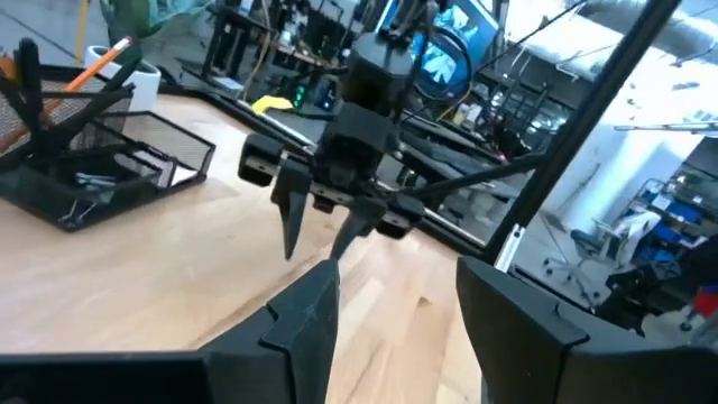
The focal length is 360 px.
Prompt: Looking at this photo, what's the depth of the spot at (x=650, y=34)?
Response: approx. 21.6 inches

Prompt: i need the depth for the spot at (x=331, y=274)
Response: approx. 3.6 inches

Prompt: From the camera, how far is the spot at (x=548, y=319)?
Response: approx. 2.6 inches

